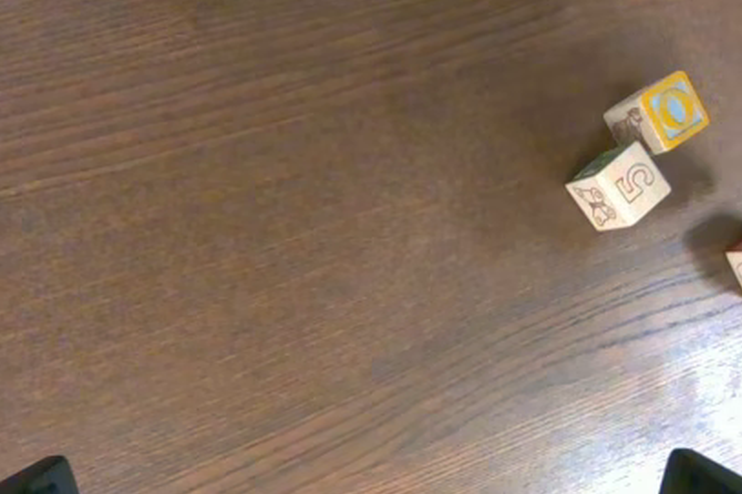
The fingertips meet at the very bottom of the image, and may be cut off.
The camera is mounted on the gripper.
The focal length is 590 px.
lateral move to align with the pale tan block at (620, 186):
Right 11.8 cm
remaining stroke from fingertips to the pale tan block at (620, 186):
20.1 cm
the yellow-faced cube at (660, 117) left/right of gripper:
Right
